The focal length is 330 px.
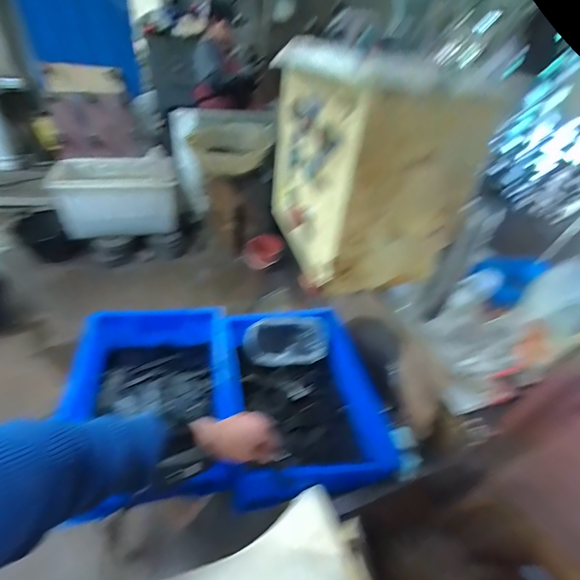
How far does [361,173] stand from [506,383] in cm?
40.1

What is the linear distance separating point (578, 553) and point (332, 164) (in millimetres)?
532

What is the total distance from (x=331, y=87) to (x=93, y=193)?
200.0 cm

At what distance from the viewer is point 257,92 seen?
2.163 metres

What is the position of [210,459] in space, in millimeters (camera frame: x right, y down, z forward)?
(-101, 217, 426)

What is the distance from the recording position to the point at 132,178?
2132 millimetres

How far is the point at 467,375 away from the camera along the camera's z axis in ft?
1.814

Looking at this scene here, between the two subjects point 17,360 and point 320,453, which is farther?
point 17,360

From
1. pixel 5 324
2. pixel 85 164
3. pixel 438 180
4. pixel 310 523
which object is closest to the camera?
pixel 438 180

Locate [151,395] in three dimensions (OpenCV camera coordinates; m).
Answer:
(-0.314, 0.240, 0.755)

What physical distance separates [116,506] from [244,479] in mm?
232

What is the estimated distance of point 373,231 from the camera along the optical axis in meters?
0.473

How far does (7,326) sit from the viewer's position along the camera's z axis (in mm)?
1644

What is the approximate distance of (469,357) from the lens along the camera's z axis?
56.2 cm

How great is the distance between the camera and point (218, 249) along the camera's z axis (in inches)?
86.58

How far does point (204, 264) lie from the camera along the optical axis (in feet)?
7.229

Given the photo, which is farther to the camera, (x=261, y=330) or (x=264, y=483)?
(x=261, y=330)

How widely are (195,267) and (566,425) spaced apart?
6.777 feet

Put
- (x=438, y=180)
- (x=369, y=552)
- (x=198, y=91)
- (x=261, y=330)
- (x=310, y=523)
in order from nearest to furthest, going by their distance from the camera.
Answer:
(x=438, y=180) → (x=310, y=523) → (x=369, y=552) → (x=261, y=330) → (x=198, y=91)

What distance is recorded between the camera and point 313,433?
73.1 centimetres

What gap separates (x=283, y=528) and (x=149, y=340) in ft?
1.750

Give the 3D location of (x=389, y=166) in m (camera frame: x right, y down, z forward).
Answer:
(0.121, -0.150, 0.406)

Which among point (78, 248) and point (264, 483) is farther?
point (78, 248)
